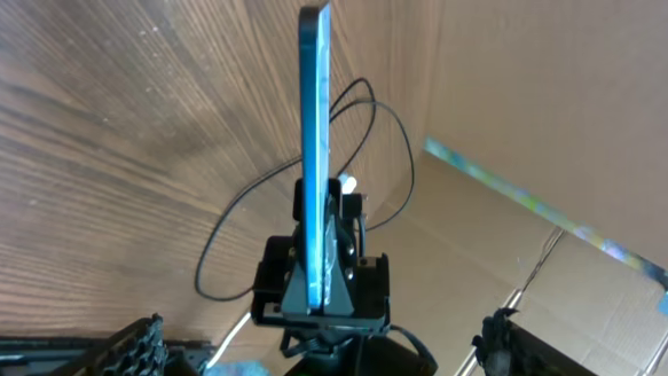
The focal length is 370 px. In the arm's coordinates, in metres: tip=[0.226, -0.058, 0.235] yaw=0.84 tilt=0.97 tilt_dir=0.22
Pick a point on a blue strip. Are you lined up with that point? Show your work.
Blue strip: pixel (313, 149)
Where the gripper would land, going straight down: left of the picture
Gap right in the picture ≈ 0.068 m
Gap up in the picture ≈ -0.021 m
Picture right, in the arm's axes = (cos(yaw), sin(yaw)) = (cos(0.84), sin(0.84)) = (0.667, 0.745)
Picture up, in the arm's axes = (-sin(yaw), cos(yaw)) = (-0.745, 0.667)
Move = gap right · picture right + gap up · picture up = 0.068 · (0.667, 0.745) + (-0.021) · (-0.745, 0.667) = (0.061, 0.037) m
Target = tip + move = (0.226, -0.058) + (0.061, 0.037) = (0.287, -0.021) m
Length of the move = √(0.061² + 0.037²) = 0.071 m
Lined up (within 0.02 m)? 0.071 ≥ 0.02, so no
